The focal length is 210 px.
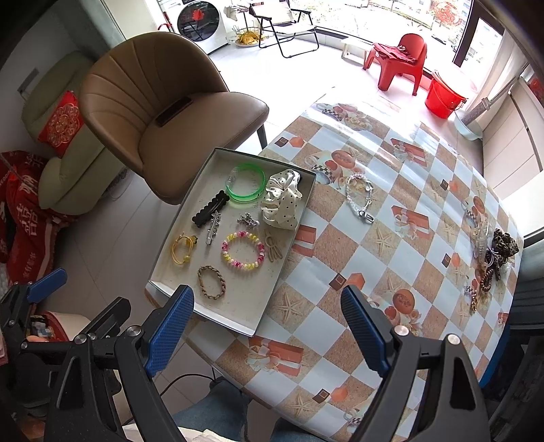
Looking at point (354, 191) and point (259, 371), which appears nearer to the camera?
point (259, 371)

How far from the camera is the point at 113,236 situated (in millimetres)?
1072

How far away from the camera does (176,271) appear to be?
36.1 centimetres

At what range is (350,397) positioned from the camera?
262 mm

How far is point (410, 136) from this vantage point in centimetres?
38.9

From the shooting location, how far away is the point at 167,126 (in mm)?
660

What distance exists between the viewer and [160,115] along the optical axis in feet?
2.240

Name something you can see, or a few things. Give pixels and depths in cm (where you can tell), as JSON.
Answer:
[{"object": "table", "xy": [422, 190], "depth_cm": 35.5}, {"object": "pearl chain", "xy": [359, 197]}]

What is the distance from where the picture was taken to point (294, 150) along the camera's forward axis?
414 mm

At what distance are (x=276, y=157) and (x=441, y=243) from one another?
1.296 ft

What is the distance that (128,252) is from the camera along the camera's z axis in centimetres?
102.9

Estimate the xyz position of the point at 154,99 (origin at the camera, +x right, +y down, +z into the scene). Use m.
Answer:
(-0.476, -0.565, 0.662)

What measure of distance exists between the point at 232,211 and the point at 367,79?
5.709ft

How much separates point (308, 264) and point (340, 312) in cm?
10.0

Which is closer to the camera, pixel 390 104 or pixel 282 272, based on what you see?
pixel 282 272

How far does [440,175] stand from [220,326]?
1.877 ft

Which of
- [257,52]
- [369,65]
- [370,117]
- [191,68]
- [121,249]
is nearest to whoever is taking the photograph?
[370,117]

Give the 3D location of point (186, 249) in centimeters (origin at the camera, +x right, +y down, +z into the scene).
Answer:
(-14.9, 3.2, 37.1)
